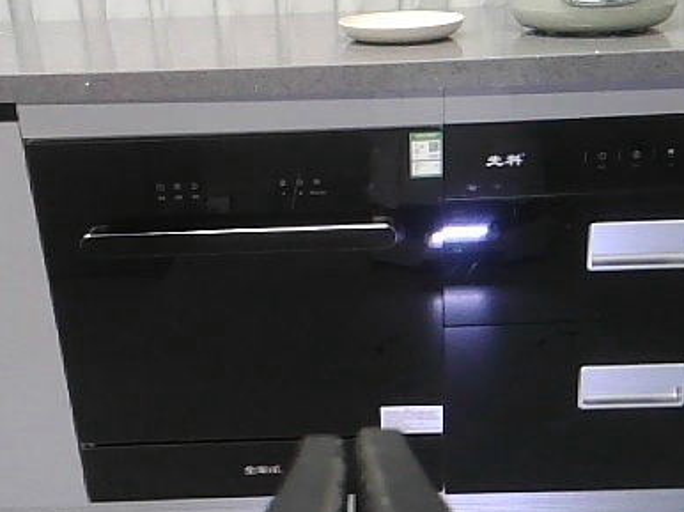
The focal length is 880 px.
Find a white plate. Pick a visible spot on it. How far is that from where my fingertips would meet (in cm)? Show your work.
Where the fingertips would meet: pixel (348, 491), depth ~ 12.0 cm
White plate: pixel (388, 32), depth ~ 127.3 cm
Forward = object depth - fingertip depth = 127.3 - 12.0 = 115.3 cm
Right of the fingertips ~ 6.1 cm
Down from the fingertips ~ -37.9 cm
Distance = sqrt(forward**2 + right**2 + down**2) = sqrt(115.3**2 + 6.1**2 + (-37.9)**2) = 121.5 cm
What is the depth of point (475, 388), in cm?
136.6
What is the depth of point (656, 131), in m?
1.204
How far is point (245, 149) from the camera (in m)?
1.215
